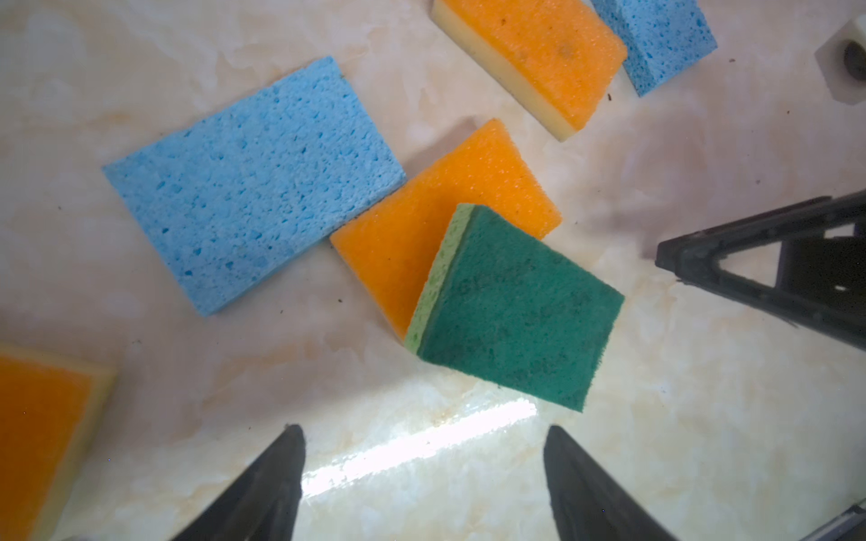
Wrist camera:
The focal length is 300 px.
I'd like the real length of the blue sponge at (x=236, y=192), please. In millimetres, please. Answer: Around 116 millimetres long.
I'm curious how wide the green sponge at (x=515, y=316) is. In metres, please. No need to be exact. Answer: 0.07 metres wide.
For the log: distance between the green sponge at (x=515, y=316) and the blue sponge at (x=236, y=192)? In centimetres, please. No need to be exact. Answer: Straight line: 15 centimetres.
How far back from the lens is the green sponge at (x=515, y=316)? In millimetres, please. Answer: Its depth is about 147 millimetres.
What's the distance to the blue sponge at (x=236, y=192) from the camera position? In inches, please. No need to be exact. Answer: About 6 inches from the camera.
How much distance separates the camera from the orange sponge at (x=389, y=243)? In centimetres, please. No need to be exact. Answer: Around 15 centimetres.
